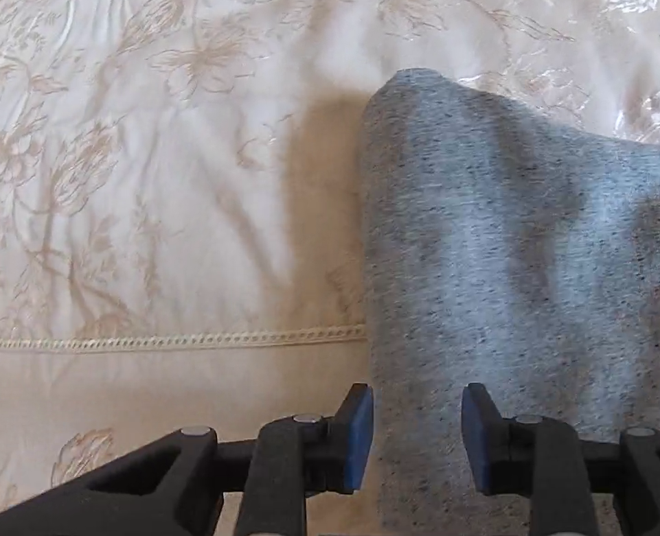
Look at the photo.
What's the depth of pixel (504,203) in this frame (centimeters)?
Answer: 19.8 cm
Which one's nearer, pixel (632,115) or pixel (446,388)?
Answer: pixel (446,388)
From the camera, how far is pixel (56,392) (centimeters)?
Answer: 23.6 cm
Need depth of pixel (526,18) from the camera. Report lengths in centimeters.
Answer: 26.4 cm
